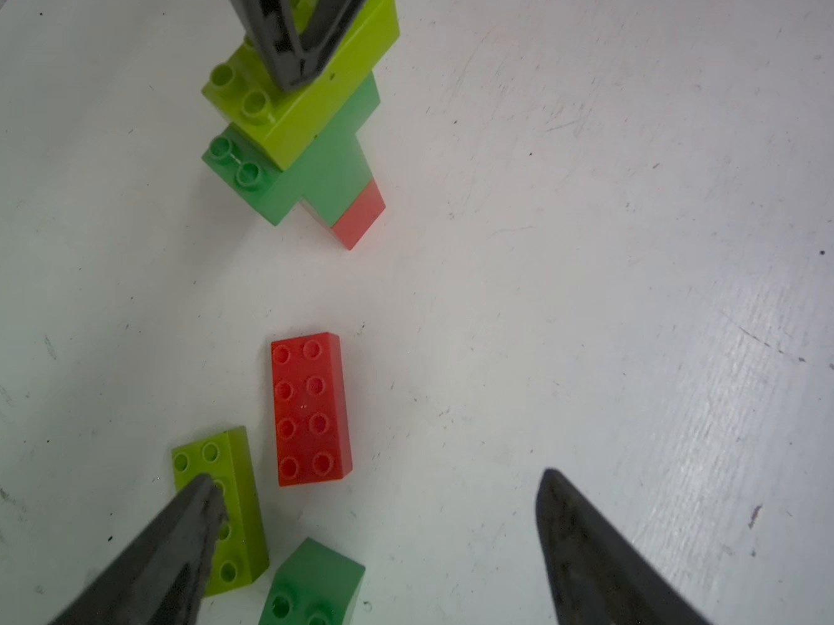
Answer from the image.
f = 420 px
Question: Would the tool's pointing direction hit within 5cm of the dark green square brick at (313, 594)?
1) No 2) Yes
Answer: 1

Question: I want to know the distance between the gripper fingertips and the oblong lime brick at (322, 104).
1) 5.0cm 2) 10.5cm 3) 2.4cm
Answer: 2

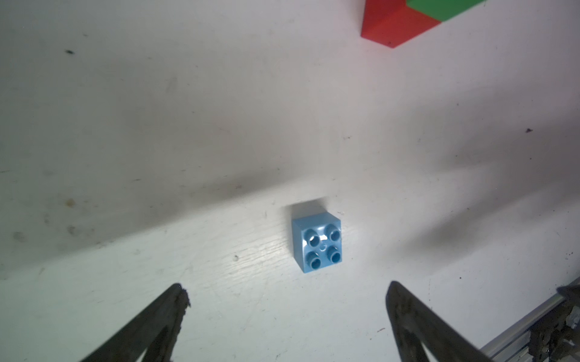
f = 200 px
Question: I want to know the distance between the gripper fingertips and the blue brick at (317, 241).
1) 7.4cm 2) 3.5cm 3) 5.1cm 4) 2.5cm
Answer: 3

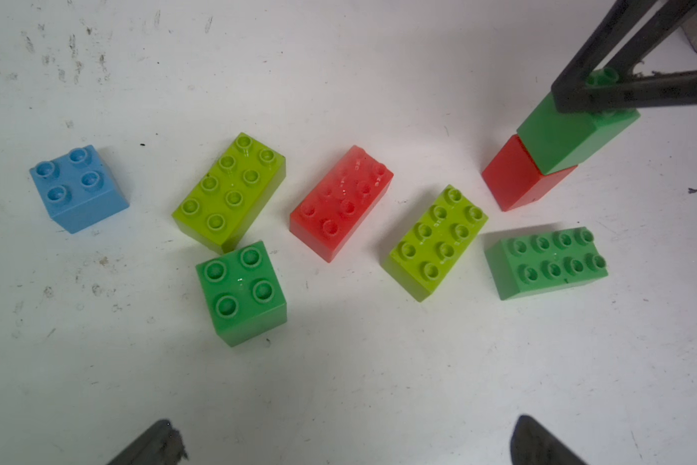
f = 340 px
Question: I want to know the distance between the gripper fingertips and the spare green square.
1) 3.1cm 2) 2.0cm 3) 7.7cm 4) 4.9cm
Answer: 3

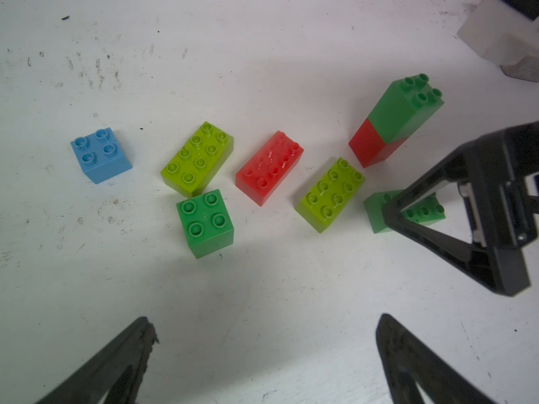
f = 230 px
Question: I want to know the distance between the gripper fingertips and the dark green square at (206, 222).
1) 4.2cm 2) 8.0cm
Answer: 2

